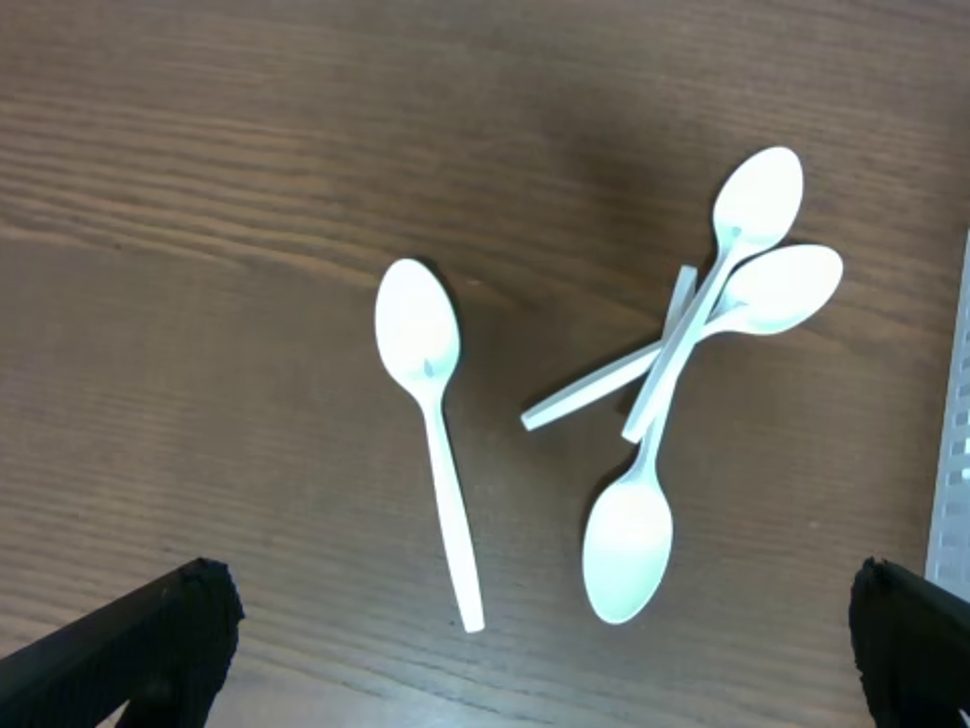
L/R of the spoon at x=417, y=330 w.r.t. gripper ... left
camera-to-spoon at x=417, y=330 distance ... 303 millimetres
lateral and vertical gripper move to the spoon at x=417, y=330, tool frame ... left by 54 millimetres / down by 47 millimetres
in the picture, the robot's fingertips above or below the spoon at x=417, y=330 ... below
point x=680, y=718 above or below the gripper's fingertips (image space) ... below
